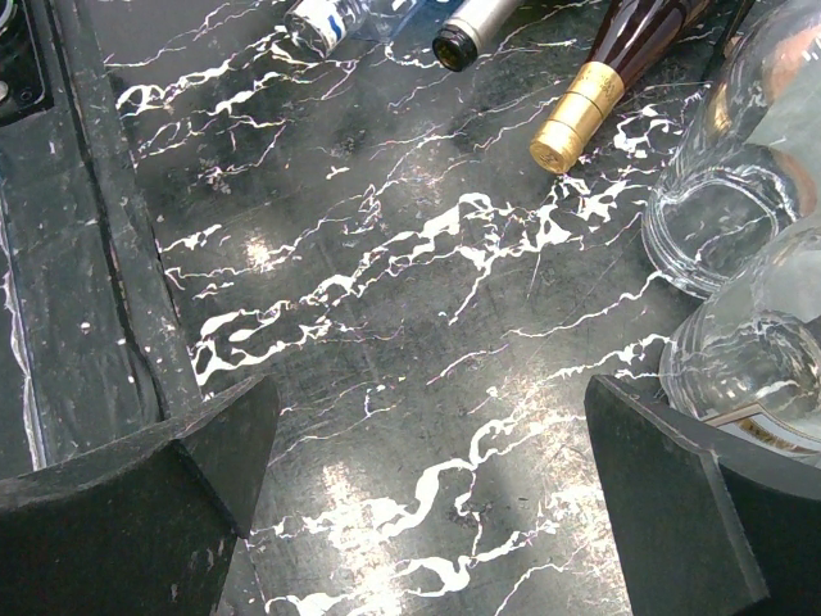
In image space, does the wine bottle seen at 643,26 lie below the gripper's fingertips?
no
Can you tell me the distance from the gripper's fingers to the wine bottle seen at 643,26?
11.4 in
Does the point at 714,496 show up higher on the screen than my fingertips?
no
